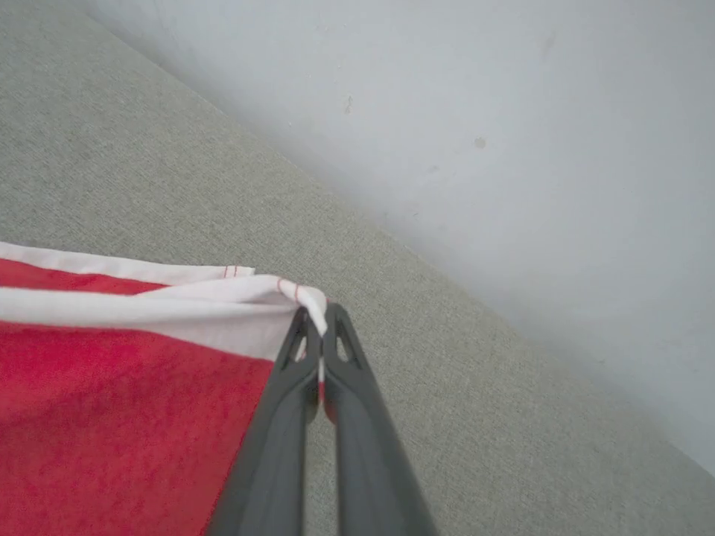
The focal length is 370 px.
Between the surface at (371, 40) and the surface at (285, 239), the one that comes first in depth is the surface at (285, 239).
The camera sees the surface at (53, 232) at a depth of 19.1 cm.
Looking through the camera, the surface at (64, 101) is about 24.9 cm away.
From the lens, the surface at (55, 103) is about 24.6 cm away.
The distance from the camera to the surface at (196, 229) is 21.9 cm.
